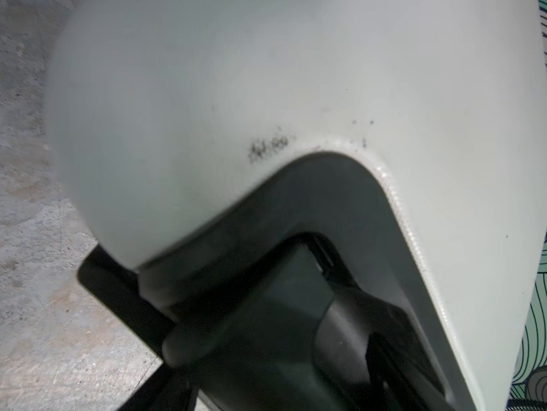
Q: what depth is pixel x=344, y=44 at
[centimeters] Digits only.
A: 6.6
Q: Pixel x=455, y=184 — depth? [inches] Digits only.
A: 4.0
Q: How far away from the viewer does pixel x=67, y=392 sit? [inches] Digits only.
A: 7.6
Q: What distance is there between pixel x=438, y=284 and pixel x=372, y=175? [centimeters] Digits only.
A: 6.3
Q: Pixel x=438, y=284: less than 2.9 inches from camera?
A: no
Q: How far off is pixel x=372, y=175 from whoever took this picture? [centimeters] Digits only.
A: 7.1
